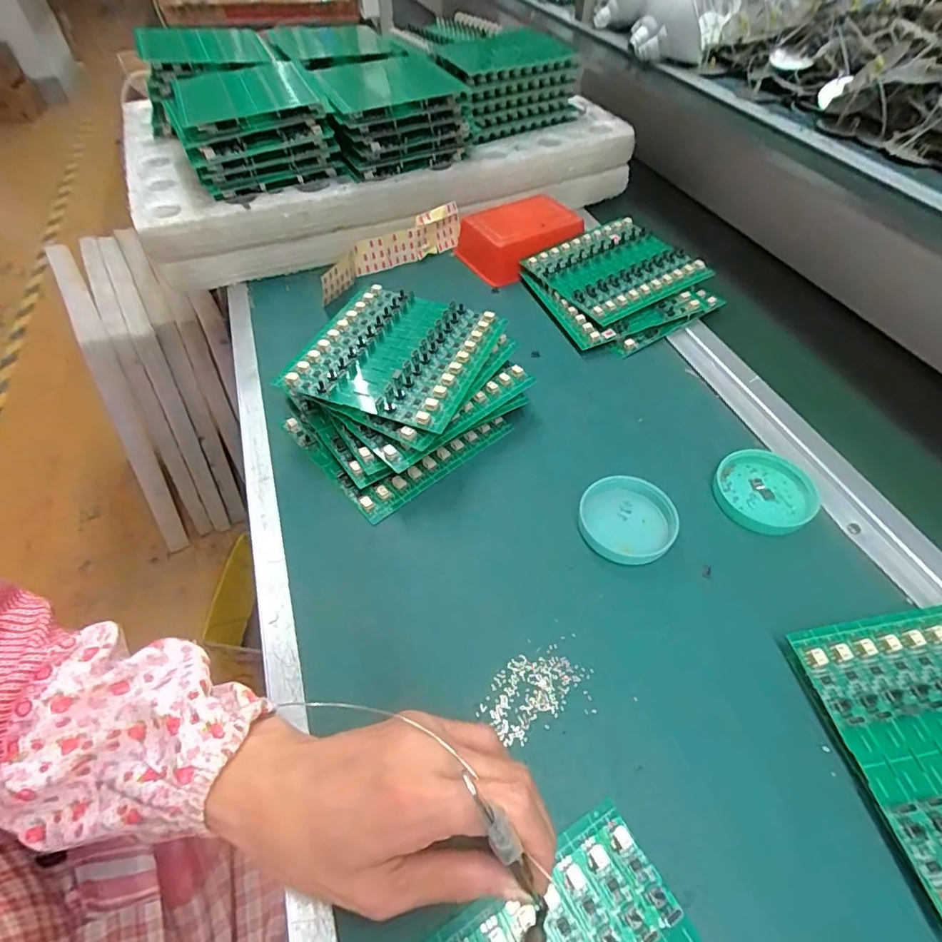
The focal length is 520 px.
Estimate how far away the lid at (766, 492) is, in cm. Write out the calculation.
Edge pixels: (713, 494), (818, 494)
True size: about 7.5 cm
Apparent size = 818 - 713 = 105 px
Depth = focal length * true size / apparent size = 520 * 7.5 / 105 = 37.1 cm
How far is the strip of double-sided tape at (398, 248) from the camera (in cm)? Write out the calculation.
Edge pixels: (320, 283), (460, 222)
True size: about 16.2 cm
Apparent size = sqrt((460 - 320)^2 + (283 - 222)^2) = 153 px
Depth = focal length * true size / apparent size = 520 * 16.2 / 153 = 55.1 cm
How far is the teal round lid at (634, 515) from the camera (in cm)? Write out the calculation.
Edge pixels: (578, 520), (679, 520)
True size: about 6.9 cm
Apparent size = 679 - 578 = 101 px
Depth = focal length * true size / apparent size = 520 * 6.9 / 101 = 35.5 cm
